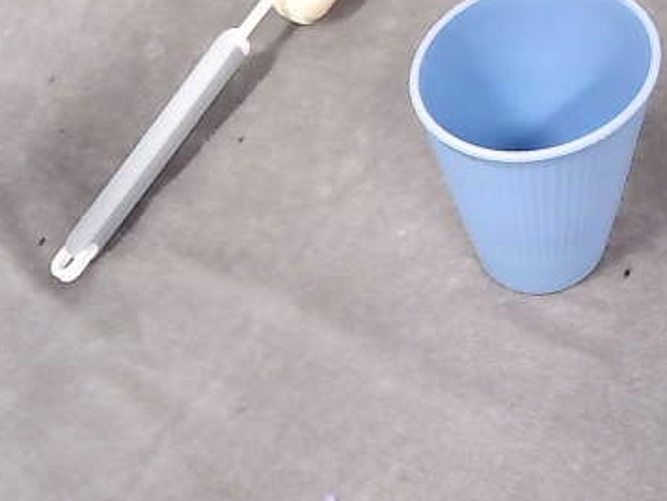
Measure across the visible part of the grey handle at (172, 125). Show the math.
True span ≈ 16.4 cm
Edge pixels: (58, 278), (241, 34)
Span in the image = √((241 - 58)² + (278 - 34)²) = 305 px
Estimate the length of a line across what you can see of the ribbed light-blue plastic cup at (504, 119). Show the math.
True span ≈ 7.9 cm
Edge pixels: (410, 91), (631, 158)
Span in the image = √((631 - 410)² + (158 - 91)²) = 231 px
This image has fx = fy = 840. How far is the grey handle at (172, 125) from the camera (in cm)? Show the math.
Distance = focal length × true span / span in the image = 840 × 16.4 / 305 = 45.2 cm
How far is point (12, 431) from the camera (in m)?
0.40
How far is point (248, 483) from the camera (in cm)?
36.2
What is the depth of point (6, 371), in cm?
41.8
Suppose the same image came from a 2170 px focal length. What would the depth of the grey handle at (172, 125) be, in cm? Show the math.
Distance = focal length × true span / span in the image = 2170 × 16.4 / 305 = 116.7 cm
